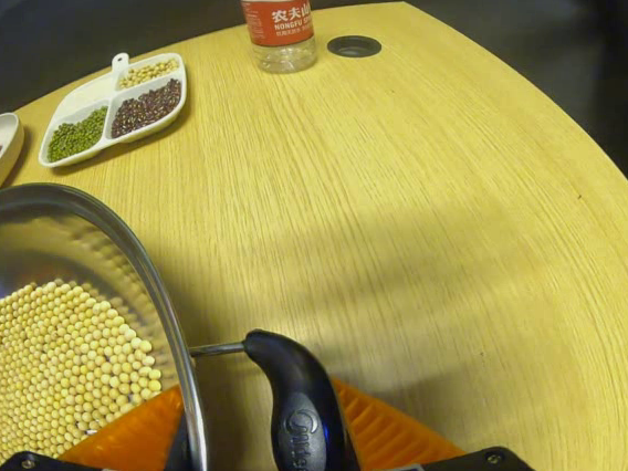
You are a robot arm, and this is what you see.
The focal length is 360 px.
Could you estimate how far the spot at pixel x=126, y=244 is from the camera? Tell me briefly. Close to 4.8 inches.
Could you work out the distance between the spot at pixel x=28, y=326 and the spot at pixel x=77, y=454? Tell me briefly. About 6.1 inches, straight-line.
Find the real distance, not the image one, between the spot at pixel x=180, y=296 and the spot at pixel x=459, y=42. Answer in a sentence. The distance is about 15.4 inches.
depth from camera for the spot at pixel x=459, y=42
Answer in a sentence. I'd say 12.4 inches.
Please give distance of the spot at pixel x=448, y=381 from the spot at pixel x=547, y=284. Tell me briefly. approx 3.3 inches
